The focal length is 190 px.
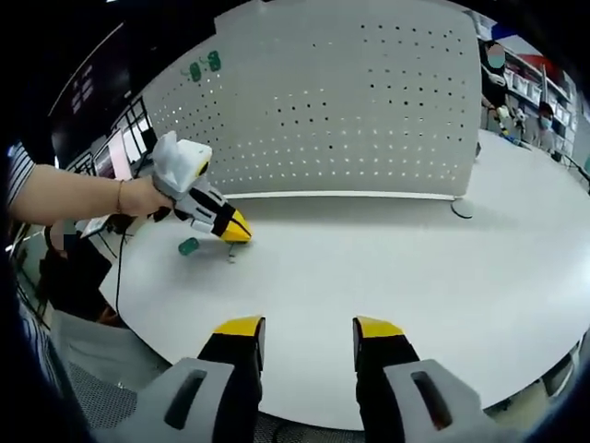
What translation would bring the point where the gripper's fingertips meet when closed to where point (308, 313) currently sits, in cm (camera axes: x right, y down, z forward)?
(-0.9, 4.6, 8.4)

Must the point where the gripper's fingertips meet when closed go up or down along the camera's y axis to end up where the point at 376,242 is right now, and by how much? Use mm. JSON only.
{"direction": "up", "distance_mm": 32}

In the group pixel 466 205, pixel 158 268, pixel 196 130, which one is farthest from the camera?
pixel 196 130

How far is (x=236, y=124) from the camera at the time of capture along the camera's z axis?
0.318m

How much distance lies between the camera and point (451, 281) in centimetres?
19.5

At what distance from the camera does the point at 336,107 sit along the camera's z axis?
263mm

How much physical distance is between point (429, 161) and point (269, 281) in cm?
32.4

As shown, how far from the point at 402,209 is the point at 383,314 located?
195 millimetres

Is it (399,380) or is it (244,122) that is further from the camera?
(244,122)

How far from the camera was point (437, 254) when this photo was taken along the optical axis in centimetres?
23.1

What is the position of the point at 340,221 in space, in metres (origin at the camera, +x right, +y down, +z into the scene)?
(0.057, -0.009, 0.322)

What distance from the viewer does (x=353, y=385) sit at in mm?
139

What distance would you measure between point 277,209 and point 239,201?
0.117 meters

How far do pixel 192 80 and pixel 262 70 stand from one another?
16.2 centimetres

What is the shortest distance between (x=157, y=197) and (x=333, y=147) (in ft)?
0.952

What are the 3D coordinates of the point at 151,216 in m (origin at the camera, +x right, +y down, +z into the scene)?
(-0.529, -0.034, 0.510)

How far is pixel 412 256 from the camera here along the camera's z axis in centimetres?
24.0

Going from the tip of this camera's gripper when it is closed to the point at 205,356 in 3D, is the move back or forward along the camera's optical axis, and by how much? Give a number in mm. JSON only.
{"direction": "back", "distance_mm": 70}

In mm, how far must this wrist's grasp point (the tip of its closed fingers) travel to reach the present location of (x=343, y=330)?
88

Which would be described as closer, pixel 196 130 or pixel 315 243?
pixel 315 243

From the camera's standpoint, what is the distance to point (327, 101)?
25.8 centimetres

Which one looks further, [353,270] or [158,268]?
[158,268]

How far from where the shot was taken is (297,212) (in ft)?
1.183

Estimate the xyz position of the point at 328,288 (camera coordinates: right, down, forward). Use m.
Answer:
(0.028, 0.077, 0.233)

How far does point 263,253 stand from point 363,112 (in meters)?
0.273

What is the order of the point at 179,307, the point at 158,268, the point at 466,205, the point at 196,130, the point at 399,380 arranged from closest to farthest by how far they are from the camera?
the point at 399,380, the point at 179,307, the point at 466,205, the point at 158,268, the point at 196,130

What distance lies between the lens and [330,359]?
16.5 cm
